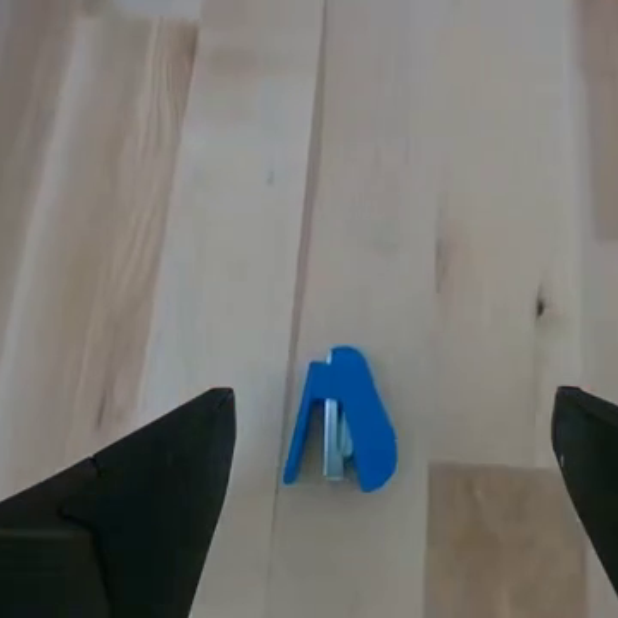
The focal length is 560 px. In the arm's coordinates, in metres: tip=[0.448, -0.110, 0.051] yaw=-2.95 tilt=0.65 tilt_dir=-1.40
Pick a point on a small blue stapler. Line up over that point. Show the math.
Small blue stapler: pixel (342, 426)
Spot straight below the gripper: (384, 431)
Error right in the image ~ -0.012 m
Error up in the image ~ 0.001 m
Image right, in the arm's axes = (cos(yaw), sin(yaw)) = (cos(-2.95), sin(-2.95)) = (-0.982, -0.190)
Image up, in the arm's axes = (-sin(yaw), cos(yaw)) = (0.190, -0.982)
Move = error right * image right + error up * image up = -0.012 * (-0.982, -0.190) + 0.001 * (0.190, -0.982) = (0.012, 0.001) m
Target = tip + move = (0.448, -0.110) + (0.012, 0.001) = (0.460, -0.109) m
Distance to move = sqrt(0.012**2 + 0.001**2) = 0.012 m
Already lined up (within 0.02 m)? 0.012 < 0.02, so yes
